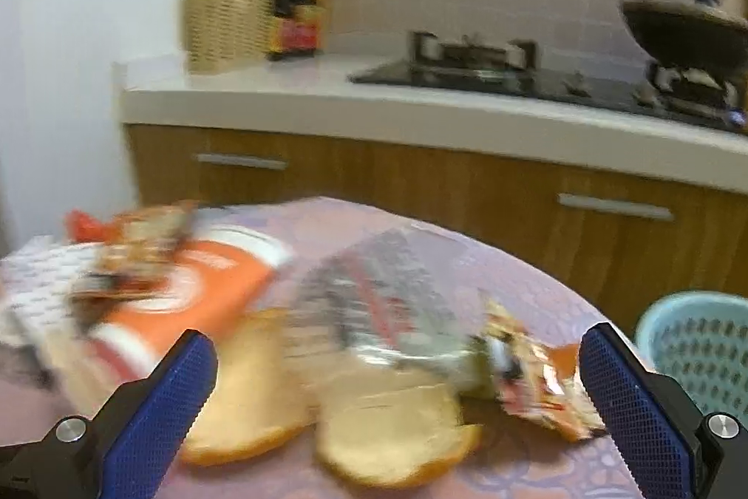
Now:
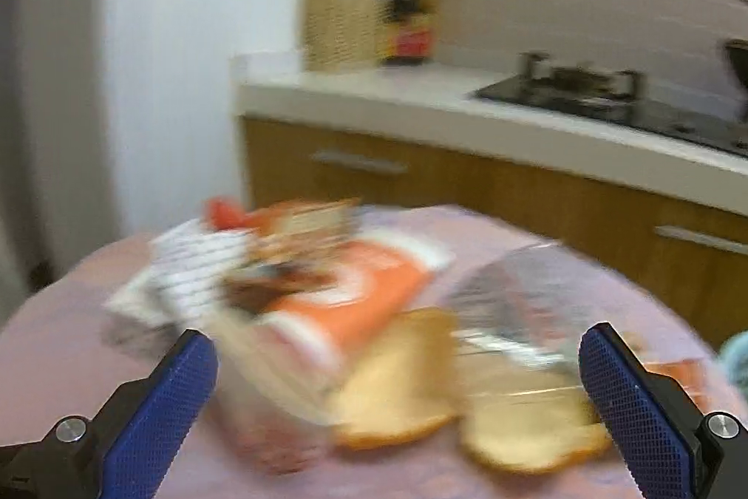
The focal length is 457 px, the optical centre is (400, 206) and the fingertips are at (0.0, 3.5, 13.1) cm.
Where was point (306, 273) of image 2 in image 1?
[137, 281]
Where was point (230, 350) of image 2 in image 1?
[56, 368]
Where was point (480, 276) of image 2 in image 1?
[329, 267]
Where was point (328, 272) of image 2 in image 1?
[159, 277]
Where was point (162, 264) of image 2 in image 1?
[16, 283]
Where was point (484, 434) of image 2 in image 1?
[338, 442]
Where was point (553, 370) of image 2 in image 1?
[411, 367]
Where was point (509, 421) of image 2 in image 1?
[368, 427]
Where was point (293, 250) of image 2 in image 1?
[135, 258]
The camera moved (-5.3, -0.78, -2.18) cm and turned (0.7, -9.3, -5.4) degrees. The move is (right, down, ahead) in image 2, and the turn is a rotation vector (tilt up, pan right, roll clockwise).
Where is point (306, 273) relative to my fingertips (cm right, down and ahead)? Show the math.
Same point in image 1: (137, 281)
Lens distortion: too large to triangulate
Depth ~ 24.8 cm
Right of the camera = (x - centre x) * depth / focal length = (306 - 400) * 24.8 / 457 = -5.1 cm
Down from the camera = (y - centre y) * depth / focal length = (273 - 206) * 24.8 / 457 = 3.6 cm
From the fingertips = (right, down, depth) - fingertips = (-5.1, 3.6, 24.8) - (0.0, 3.5, 13.1) = (-5.1, 0.1, 11.7) cm
If I closed now, would that point be between the fingertips? no
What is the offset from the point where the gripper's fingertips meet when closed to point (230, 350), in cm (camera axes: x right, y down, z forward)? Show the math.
Same point in image 1: (56, 368)
Lens distortion: too large to triangulate
Depth ~ 19.9 cm
Right of the camera ~ -8.1 cm
Down from the camera ~ 6.8 cm
From the fingertips = (right, down, depth) - fingertips = (-8.1, 6.8, 19.9) - (0.0, 3.5, 13.1) = (-8.1, 3.3, 6.8) cm
If I closed now, would that point be between the fingertips? no
